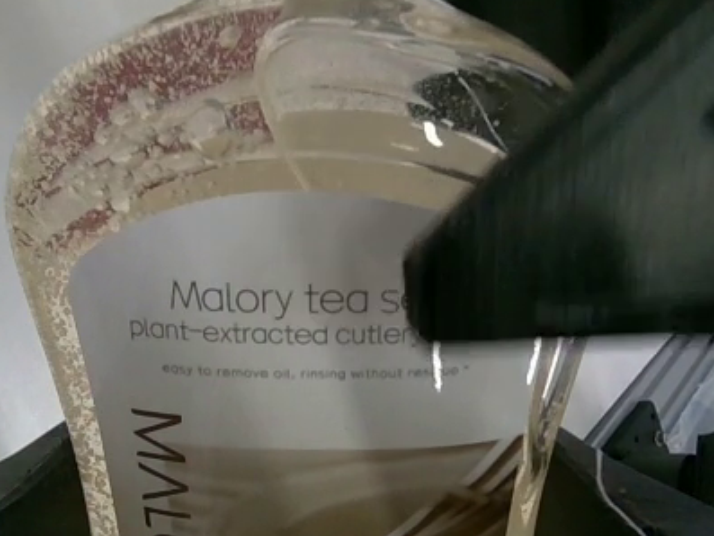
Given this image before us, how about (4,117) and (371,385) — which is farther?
(4,117)

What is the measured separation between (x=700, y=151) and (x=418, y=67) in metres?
0.032

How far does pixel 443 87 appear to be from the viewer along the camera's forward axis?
8.5 centimetres

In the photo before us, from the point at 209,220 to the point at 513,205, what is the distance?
0.035 meters

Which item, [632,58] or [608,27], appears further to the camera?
[608,27]

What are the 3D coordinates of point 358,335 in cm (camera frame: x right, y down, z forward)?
(0.0, 0.9, 9.1)

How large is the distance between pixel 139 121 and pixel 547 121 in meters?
0.046

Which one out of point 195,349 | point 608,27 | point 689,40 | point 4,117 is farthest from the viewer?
point 4,117

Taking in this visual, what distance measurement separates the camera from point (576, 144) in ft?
0.233

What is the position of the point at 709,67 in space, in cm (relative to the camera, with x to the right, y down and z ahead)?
(3.3, -1.9, 6.8)

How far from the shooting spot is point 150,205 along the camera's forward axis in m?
0.084

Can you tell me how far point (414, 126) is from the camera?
84mm

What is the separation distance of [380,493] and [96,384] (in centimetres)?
4.2

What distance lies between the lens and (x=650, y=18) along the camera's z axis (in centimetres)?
7.2

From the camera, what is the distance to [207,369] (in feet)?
0.298

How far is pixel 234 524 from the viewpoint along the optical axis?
0.322 feet

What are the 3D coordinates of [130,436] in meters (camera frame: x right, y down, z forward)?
(-0.032, 0.024, 0.096)

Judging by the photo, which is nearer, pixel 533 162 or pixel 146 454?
pixel 533 162

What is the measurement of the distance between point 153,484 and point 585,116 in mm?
75

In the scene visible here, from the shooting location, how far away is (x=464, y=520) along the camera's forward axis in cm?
9.9

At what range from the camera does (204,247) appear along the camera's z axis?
0.279 ft

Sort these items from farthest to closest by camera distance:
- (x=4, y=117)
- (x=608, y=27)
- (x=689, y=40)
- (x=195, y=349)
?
1. (x=4, y=117)
2. (x=608, y=27)
3. (x=195, y=349)
4. (x=689, y=40)
